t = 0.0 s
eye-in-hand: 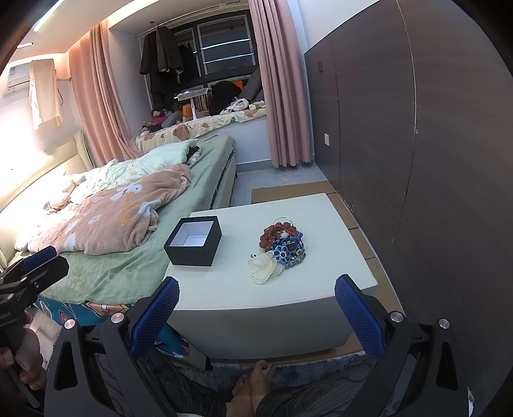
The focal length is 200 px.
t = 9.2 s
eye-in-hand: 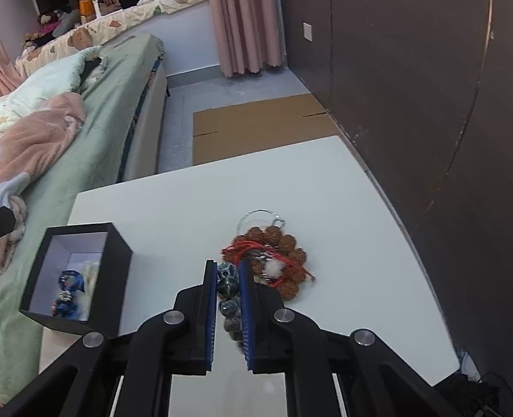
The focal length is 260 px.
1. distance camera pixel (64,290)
23 cm.
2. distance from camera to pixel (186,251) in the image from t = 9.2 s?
30 cm.
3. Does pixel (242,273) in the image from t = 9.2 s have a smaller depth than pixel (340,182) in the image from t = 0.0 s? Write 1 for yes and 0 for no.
1
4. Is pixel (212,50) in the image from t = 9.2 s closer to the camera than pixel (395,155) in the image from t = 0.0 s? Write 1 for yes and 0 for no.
0
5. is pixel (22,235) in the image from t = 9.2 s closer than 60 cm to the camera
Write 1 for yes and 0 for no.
1
